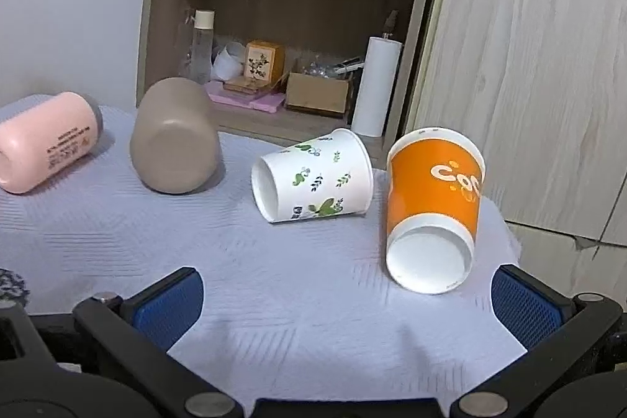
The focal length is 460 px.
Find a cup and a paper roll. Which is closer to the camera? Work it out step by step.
Cup: at (436, 169), depth ≈ 35.5 cm
Paper roll: at (383, 51), depth ≈ 80.6 cm
Comparison: 35.5 < 80.6
Answer: cup
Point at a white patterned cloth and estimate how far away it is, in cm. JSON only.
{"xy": [305, 315], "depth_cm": 27.5}
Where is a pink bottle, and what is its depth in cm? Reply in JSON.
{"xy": [46, 138], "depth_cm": 32.0}
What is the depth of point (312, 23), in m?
1.015
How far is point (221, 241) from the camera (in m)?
0.329
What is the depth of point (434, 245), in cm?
30.8
